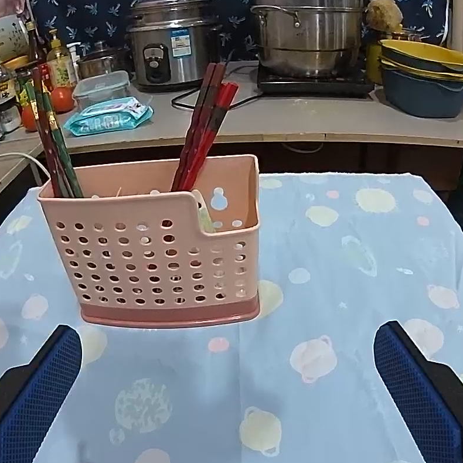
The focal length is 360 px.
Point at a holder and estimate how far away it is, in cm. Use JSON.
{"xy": [162, 244], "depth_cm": 29.1}
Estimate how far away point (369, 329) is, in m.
0.32
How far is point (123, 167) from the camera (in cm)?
32.1
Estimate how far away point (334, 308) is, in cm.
34.8
